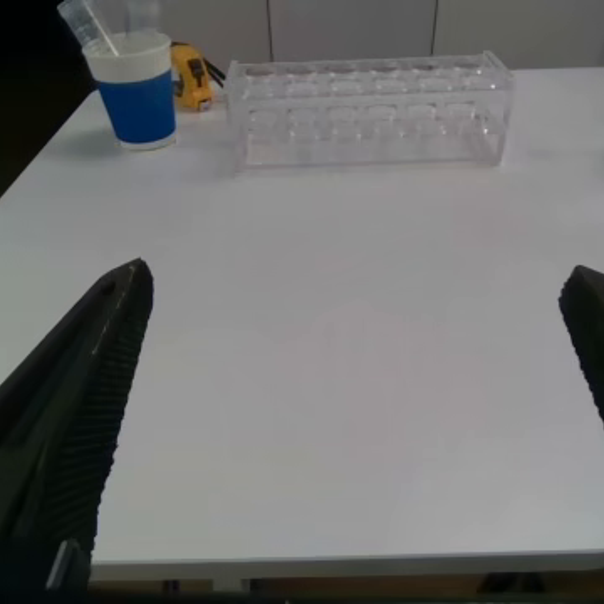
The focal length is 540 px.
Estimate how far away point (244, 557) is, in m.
0.223
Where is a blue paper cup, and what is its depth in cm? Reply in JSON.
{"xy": [131, 74], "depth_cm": 47.4}
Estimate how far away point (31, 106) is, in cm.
266.3
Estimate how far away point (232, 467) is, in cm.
25.6
